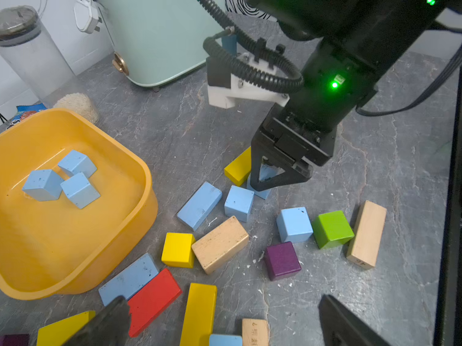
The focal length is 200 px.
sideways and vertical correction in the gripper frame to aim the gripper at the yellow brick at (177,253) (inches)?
2.0 to the left; 2.9 down
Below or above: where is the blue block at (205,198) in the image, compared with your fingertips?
Above.
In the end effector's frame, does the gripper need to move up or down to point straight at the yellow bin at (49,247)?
down
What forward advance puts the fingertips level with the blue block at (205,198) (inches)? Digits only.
6.8
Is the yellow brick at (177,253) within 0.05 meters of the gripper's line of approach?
No.
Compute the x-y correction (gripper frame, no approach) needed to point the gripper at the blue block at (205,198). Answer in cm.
2.3 to the left; 5.1 down
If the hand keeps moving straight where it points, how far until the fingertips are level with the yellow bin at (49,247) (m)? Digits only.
0.135
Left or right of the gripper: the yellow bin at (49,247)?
left
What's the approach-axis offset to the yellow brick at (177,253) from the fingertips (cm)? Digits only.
10.4
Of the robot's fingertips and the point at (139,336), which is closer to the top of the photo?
The robot's fingertips.
